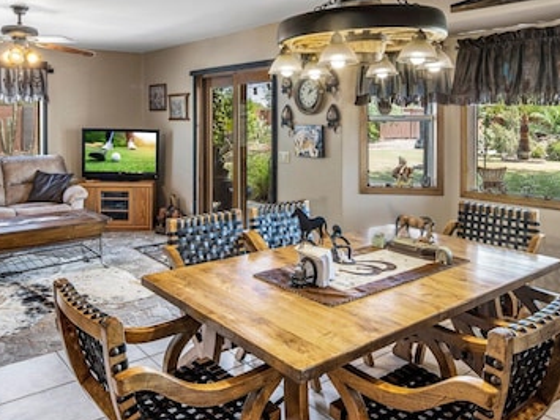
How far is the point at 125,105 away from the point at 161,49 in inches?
39.3

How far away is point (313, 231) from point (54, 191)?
447 cm

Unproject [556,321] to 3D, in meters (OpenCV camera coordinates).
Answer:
(0.75, 0.30, 1.47)

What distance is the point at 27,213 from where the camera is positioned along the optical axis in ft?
18.3

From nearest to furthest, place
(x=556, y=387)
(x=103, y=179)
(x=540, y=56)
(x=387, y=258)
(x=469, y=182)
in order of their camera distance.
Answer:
(x=556, y=387)
(x=387, y=258)
(x=540, y=56)
(x=469, y=182)
(x=103, y=179)

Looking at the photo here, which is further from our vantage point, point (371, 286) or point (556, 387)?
point (371, 286)

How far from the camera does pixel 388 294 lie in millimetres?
2114

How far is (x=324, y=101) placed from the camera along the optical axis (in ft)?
15.8

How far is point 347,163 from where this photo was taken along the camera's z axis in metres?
4.64

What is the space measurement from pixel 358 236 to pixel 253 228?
64 centimetres

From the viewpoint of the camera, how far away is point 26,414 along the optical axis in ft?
8.29

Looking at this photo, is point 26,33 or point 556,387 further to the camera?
point 26,33

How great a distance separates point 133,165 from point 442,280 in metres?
5.54

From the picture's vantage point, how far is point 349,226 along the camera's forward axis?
4697mm

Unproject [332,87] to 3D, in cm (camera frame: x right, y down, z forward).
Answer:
(47, -112, 471)

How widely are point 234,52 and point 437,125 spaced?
262cm

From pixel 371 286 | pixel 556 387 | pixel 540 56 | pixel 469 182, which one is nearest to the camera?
pixel 556 387

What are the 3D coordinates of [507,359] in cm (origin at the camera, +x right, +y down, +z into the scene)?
(56, 37, 134)

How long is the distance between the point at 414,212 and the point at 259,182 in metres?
2.01

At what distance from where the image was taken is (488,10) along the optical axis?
3.40 m

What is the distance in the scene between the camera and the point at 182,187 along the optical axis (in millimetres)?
6971

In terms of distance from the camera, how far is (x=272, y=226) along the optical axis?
128 inches
